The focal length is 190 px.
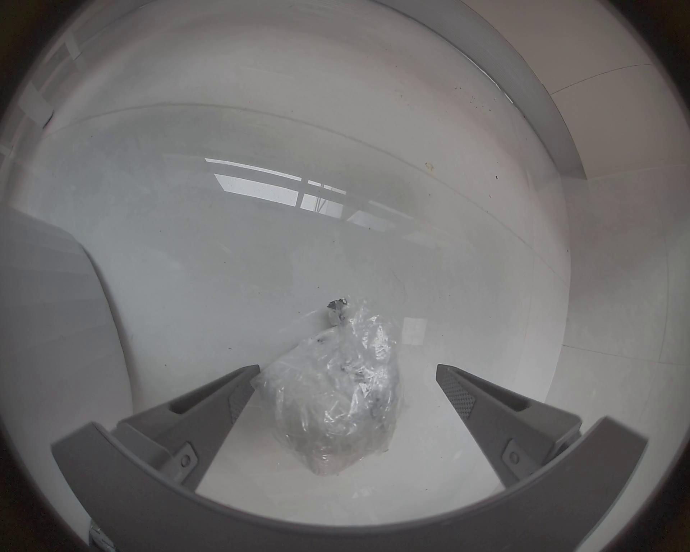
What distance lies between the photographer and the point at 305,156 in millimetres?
115

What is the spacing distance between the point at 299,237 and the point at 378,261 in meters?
0.058

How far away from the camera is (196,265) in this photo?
9.5 centimetres

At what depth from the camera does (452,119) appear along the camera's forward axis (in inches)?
6.63

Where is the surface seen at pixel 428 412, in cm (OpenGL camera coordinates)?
(8.5, -13.5, -15.2)

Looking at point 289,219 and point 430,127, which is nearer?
point 289,219

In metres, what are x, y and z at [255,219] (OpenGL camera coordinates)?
(-0.055, 0.036, -0.106)

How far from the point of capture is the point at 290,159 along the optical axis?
0.367 ft

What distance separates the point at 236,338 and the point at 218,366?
0.077 ft

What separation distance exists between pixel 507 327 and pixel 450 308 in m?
0.137

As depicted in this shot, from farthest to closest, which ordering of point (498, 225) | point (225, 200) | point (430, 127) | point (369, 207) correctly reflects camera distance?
point (498, 225) → point (430, 127) → point (369, 207) → point (225, 200)

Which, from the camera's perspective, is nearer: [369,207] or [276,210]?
[276,210]

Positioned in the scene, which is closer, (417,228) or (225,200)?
(225,200)

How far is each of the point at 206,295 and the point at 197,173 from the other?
80 millimetres

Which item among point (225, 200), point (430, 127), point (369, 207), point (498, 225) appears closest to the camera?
point (225, 200)

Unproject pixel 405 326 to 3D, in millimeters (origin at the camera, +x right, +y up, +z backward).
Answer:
(48, -39, -141)

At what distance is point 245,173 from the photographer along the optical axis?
102 millimetres

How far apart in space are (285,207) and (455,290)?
162mm

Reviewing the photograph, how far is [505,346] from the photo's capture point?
0.201m

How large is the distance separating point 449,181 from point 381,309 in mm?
147

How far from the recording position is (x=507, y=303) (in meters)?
0.198

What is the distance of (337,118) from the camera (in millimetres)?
122

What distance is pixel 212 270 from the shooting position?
0.098 m
